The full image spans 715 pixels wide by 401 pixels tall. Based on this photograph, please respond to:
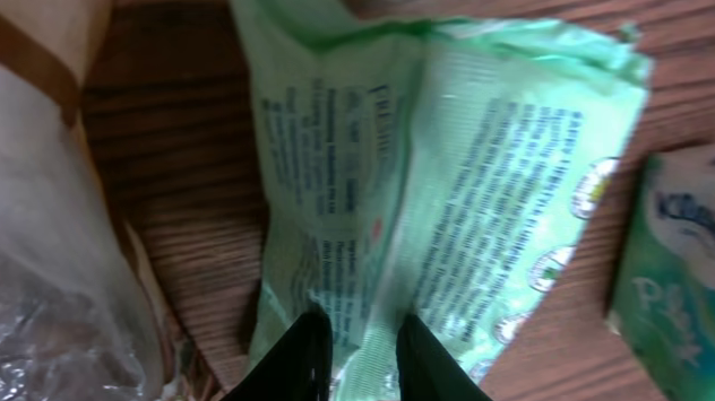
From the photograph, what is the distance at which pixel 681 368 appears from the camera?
104 mm

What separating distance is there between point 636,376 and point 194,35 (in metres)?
0.22

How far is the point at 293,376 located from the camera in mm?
65

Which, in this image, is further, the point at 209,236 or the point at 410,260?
the point at 209,236

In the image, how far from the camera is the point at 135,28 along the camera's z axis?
0.254 feet

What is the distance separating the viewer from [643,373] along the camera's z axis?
16.3cm

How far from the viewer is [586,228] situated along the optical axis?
0.12 meters

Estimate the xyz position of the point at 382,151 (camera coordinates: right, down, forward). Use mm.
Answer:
(5, -10, 75)

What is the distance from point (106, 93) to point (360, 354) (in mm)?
86

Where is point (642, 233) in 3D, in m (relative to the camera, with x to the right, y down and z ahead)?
(0.088, 0.010, 0.112)

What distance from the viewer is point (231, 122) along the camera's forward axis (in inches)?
3.50

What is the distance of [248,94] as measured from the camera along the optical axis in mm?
86

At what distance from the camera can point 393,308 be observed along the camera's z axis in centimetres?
8.8

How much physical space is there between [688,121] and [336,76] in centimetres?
10.5

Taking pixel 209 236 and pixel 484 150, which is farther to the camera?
pixel 209 236

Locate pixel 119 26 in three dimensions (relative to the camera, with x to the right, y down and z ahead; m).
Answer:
(-0.050, -0.037, 0.077)

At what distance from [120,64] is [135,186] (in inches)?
1.18

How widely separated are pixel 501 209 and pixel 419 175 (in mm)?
19

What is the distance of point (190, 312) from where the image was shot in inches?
4.51

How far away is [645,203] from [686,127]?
0.02 metres

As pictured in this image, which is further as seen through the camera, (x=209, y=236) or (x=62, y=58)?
(x=209, y=236)
